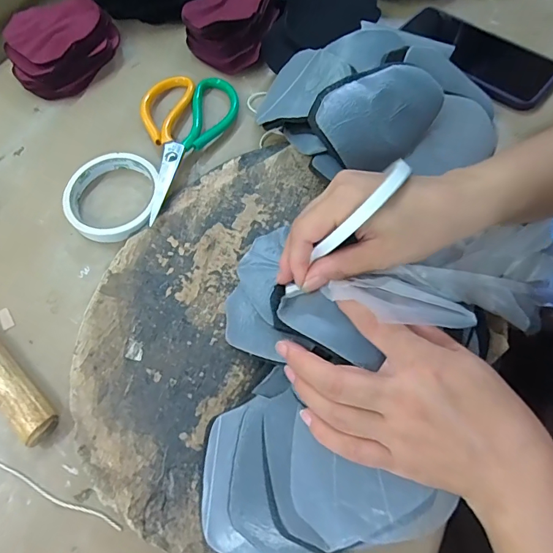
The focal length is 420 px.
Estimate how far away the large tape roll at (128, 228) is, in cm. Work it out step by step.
Opposite edges: (62, 196), (153, 196)
True size ~ 8.7 cm
Size in the image = 153 - 62 = 91 px
Depth = focal length * true size / size in the image = 420 * 8.7 / 91 = 40.2 cm
